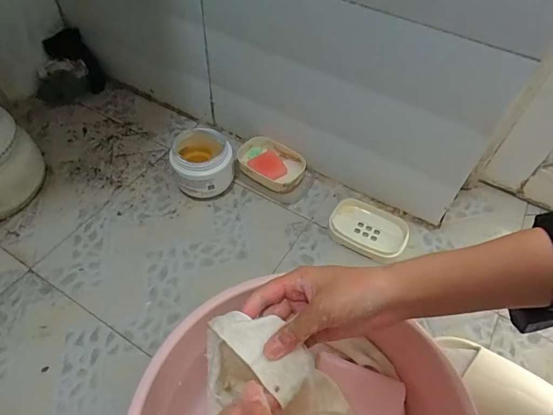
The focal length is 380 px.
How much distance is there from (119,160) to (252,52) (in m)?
0.321

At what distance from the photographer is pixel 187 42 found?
0.660m

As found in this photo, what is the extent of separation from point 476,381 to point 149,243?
1.553 feet

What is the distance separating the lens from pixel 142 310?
0.531 m

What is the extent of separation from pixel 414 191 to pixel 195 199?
0.360m

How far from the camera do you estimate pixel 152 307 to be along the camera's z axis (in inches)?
21.05

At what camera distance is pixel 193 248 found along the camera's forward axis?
0.598 meters

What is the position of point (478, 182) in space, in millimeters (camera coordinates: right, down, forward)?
(364, -45, 693)

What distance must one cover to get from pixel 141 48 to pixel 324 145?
0.405 m

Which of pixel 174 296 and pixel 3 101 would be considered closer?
pixel 174 296

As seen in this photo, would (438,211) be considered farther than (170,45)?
No

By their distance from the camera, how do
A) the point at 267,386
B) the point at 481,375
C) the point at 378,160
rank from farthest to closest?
the point at 378,160 > the point at 481,375 > the point at 267,386

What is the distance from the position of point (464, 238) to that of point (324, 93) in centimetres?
32.1

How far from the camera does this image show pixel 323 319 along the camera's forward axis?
29.6cm

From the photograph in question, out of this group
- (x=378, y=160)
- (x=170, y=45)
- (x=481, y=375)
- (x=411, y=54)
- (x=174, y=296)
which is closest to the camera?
(x=481, y=375)

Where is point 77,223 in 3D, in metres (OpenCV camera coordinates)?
(-0.318, 0.026, 0.615)

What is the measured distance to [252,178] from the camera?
0.677 metres

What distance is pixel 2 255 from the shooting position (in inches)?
22.67

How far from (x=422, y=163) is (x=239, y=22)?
0.341 meters

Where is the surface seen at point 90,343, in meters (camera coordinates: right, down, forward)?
(-0.242, 0.178, 0.502)

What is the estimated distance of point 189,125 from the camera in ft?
2.595

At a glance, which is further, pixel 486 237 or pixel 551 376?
pixel 486 237

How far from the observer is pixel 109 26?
29.52 inches
